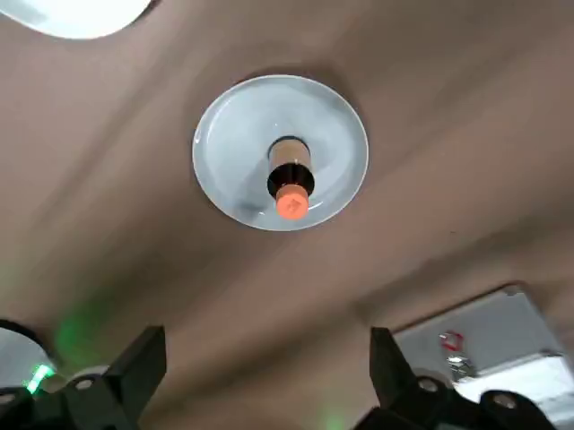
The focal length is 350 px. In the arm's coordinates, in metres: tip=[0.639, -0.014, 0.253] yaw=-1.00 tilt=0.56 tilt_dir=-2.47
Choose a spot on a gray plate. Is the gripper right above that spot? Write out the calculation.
Gray plate: pixel (238, 148)
Where the gripper would land: (267, 116)
Offset right in the picture ≈ -0.033 m
Offset up in the picture ≈ -0.035 m
Picture right, in the arm's axes = (cos(yaw), sin(yaw)) = (cos(-1.00), sin(-1.00)) = (0.540, -0.841)
Picture up, in the arm's axes = (-sin(yaw), cos(yaw)) = (0.841, 0.540)
Move = offset right × picture right + offset up × picture up = -0.033 × (0.540, -0.841) + (-0.035) × (0.841, 0.540) = (-0.047, 0.009) m
Target = tip + move = (0.639, -0.014) + (-0.047, 0.009) = (0.592, -0.005) m
Distance to move = √((-0.047)² + 0.009²) = 0.048 m
Lined up (within 0.02 m)? 0.048 ≥ 0.02, so no
